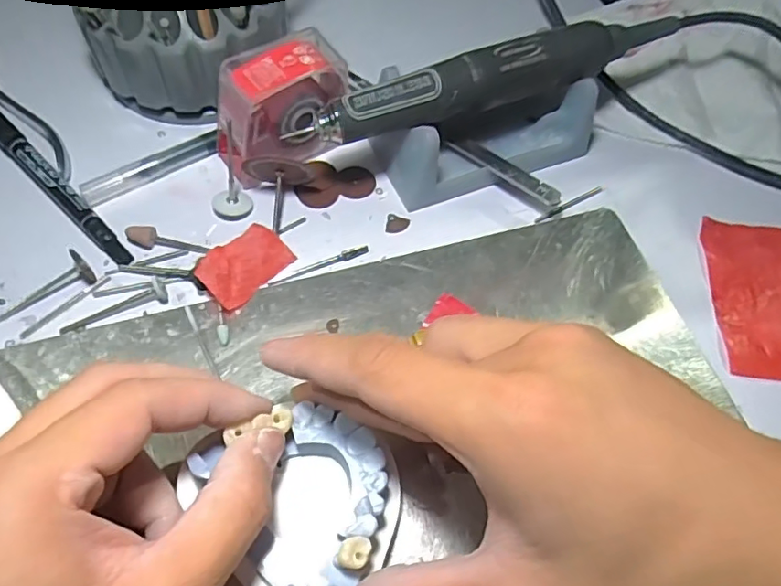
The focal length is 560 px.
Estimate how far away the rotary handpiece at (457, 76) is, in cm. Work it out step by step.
Edges: (291, 139), (680, 18)
Actual span ≈ 19.2 cm
Span in the image = √((680 − 291)² + (139 − 18)²) = 407 px
Distance = focal length × actual span ÷ span in the image = 560 × 19.2 ÷ 407 = 26.4 cm
